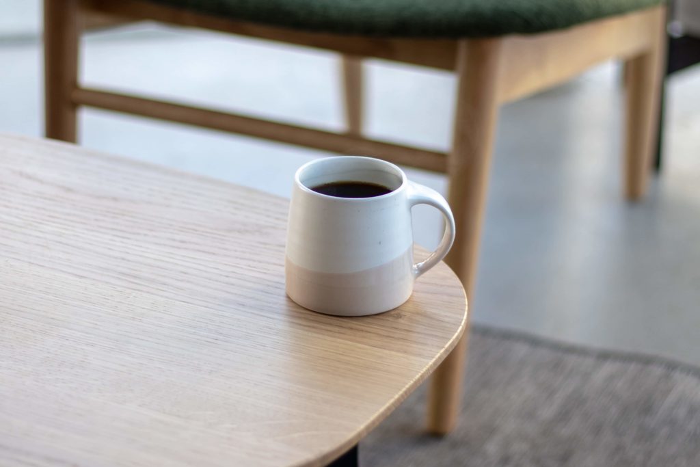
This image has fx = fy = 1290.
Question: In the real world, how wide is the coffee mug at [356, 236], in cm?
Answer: Roughly 10.5 cm.

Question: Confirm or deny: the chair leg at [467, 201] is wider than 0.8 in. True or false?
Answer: True.

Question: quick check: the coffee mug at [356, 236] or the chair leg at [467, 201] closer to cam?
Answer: The coffee mug.

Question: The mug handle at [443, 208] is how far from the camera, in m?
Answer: Roughly 0.900 m.

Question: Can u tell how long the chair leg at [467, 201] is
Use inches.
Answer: Roughly 16.7 in.

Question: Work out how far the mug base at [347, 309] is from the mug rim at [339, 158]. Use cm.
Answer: Roughly 11.3 cm.

